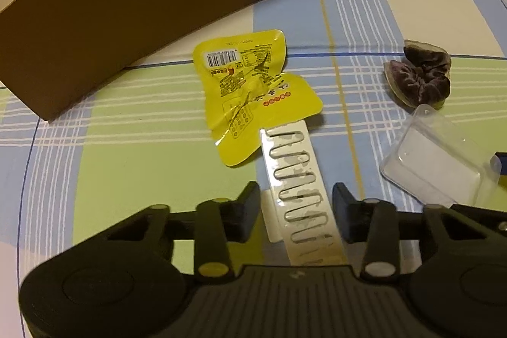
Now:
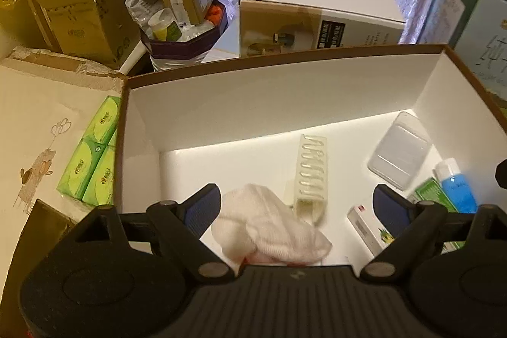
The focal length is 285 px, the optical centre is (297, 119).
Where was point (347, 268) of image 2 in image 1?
on the gripper
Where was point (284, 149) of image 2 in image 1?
out of view
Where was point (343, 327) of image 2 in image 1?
on the gripper
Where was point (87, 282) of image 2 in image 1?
on the gripper
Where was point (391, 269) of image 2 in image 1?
on the gripper
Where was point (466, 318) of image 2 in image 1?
on the gripper
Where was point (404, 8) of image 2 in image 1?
out of view
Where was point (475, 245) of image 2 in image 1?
on the gripper
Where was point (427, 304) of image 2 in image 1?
on the gripper
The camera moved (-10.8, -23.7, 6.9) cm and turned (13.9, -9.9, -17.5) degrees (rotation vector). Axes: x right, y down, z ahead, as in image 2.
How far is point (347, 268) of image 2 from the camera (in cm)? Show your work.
In image 1: it moves with the camera, so can't triangulate
Depth by eye: about 6.1 cm
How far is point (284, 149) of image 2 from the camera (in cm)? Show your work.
In image 1: out of view, so can't triangulate
Depth by eye: about 31.9 cm
